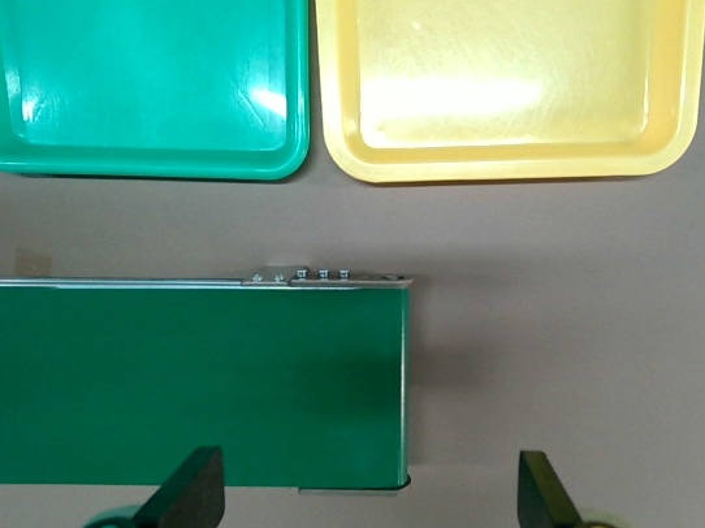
the green tray located at (x=133, y=70) camera depth (inches): 15
horizontal and vertical end effector correction for the yellow tray located at (x=485, y=73) (inches): right by 3, up by 7
remaining end effector advance to the yellow tray located at (x=485, y=73) (inches): 9
the green tray located at (x=133, y=70) alignment move from the tool axis (inches): left by 8, up by 8
